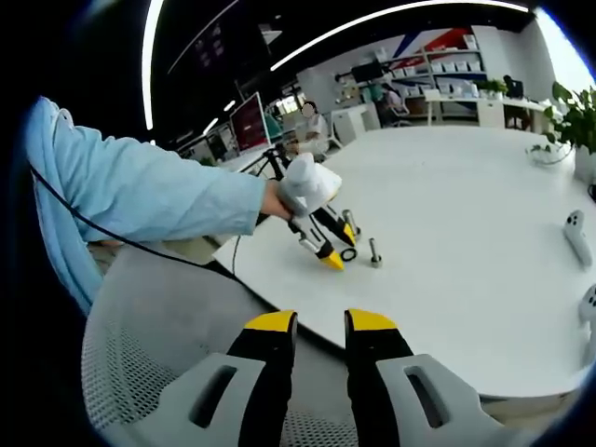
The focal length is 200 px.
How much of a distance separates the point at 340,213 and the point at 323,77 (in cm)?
553.7

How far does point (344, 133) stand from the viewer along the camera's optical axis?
3519 millimetres

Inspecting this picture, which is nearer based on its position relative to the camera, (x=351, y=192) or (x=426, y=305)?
(x=426, y=305)

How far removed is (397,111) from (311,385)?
489.5cm

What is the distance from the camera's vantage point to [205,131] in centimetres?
453.8

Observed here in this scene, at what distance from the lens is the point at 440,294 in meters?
0.232

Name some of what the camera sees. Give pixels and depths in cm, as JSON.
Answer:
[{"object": "washer", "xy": [348, 253], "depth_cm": 37.8}, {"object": "slim stud", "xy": [374, 251], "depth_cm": 30.9}]

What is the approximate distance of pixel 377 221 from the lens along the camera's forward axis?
42.4 centimetres

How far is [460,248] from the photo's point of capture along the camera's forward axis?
27.3cm

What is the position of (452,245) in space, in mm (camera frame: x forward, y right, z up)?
(287, 249, -38)

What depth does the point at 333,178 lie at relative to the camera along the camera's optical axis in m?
0.273

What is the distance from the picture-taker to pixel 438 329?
0.635 ft

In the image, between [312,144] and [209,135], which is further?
[209,135]

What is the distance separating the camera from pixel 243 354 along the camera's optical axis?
6.4 cm

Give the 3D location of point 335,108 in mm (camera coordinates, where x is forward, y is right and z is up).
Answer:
(4726, 636, 3169)

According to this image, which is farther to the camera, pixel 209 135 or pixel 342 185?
pixel 209 135

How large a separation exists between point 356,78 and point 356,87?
92.0 cm

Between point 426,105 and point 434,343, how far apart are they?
5565 millimetres
